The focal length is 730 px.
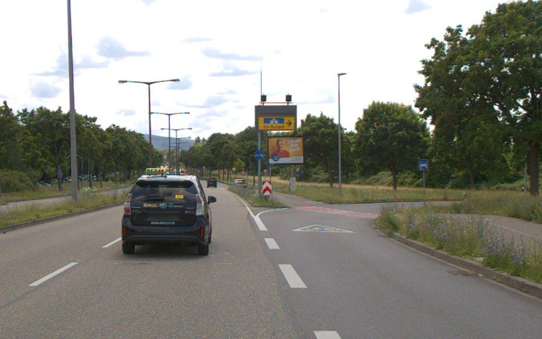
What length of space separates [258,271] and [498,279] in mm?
3792

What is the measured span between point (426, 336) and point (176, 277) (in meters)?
4.80

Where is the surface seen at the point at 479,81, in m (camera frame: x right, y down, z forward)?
(11.87, -4.78, 42.86)

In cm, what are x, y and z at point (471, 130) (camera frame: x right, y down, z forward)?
(1192, -225, 4484)

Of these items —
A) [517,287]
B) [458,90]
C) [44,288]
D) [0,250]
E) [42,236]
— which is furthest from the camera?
[458,90]

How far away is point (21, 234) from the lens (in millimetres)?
18328

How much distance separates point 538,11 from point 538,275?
42.3m

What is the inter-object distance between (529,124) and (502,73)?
363 centimetres

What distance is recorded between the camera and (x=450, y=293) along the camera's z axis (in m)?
10.1

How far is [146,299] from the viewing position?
8893 mm

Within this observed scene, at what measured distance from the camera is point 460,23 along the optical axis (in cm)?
4832

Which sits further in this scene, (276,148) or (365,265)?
(276,148)

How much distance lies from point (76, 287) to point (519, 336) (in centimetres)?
564

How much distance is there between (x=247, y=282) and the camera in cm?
1069

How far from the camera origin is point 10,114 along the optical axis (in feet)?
206

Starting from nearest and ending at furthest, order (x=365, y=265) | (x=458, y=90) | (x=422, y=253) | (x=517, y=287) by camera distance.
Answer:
(x=517, y=287)
(x=365, y=265)
(x=422, y=253)
(x=458, y=90)

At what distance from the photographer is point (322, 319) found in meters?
7.96

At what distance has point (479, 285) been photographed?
10917 millimetres

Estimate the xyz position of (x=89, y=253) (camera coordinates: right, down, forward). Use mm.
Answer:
(-3585, 1577, 14184)

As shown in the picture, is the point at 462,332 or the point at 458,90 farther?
the point at 458,90

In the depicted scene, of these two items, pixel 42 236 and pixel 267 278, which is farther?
pixel 42 236

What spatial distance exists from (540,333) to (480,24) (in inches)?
1642

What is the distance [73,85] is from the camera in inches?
1284
